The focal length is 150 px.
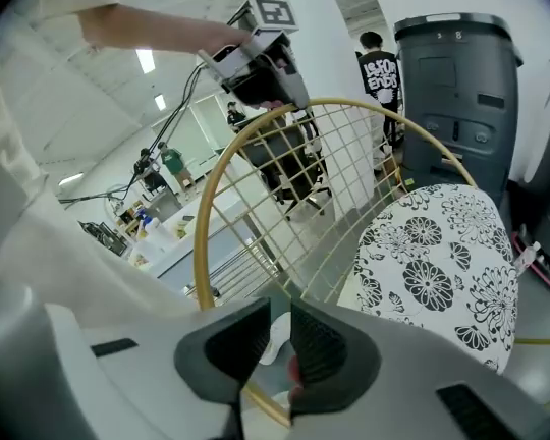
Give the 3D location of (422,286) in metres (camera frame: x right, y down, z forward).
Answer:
(0.262, 0.119, 0.195)

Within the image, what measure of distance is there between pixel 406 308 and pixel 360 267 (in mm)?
112

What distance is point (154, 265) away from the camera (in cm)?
45.6

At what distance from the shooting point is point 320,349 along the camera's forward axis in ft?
0.224

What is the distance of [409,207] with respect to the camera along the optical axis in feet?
0.943

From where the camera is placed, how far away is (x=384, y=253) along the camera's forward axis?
263mm

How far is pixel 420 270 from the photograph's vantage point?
21.4 centimetres

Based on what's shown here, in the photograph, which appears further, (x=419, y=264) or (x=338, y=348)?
(x=419, y=264)

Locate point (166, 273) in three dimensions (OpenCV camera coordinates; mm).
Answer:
(-389, 188, 475)

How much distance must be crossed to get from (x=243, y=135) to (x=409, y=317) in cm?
37.9

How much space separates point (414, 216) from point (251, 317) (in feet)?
1.269

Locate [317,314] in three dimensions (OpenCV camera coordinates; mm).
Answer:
(24, 55, 79)

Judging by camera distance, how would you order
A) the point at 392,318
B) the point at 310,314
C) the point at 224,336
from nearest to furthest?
the point at 224,336 < the point at 310,314 < the point at 392,318

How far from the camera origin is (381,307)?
8.09 inches

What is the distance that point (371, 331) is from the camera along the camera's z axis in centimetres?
5.4

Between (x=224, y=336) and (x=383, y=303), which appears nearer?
(x=224, y=336)

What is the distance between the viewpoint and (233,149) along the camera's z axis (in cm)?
19.2

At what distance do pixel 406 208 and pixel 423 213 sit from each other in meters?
0.040

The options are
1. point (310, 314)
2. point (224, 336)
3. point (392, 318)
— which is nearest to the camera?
point (224, 336)

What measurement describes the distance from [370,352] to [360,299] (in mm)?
236

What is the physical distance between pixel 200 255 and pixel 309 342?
0.414 feet

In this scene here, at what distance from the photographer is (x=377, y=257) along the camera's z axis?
26.3 centimetres

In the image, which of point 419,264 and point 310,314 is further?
point 419,264
